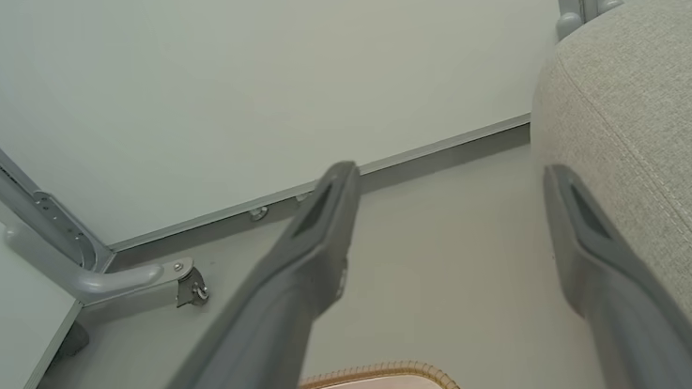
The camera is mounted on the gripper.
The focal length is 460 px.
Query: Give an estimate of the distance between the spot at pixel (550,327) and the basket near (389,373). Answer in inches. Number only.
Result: 9.6
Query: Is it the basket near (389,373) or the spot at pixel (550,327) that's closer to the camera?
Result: basket near (389,373)
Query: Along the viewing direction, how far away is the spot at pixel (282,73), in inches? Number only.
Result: 30.4
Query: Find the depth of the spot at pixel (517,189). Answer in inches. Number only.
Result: 30.0
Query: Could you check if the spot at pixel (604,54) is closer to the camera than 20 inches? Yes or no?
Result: yes
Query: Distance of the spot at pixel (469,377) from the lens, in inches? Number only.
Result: 22.3
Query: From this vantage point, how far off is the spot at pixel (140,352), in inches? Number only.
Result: 34.7
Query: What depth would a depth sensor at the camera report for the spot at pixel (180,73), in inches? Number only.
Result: 31.1
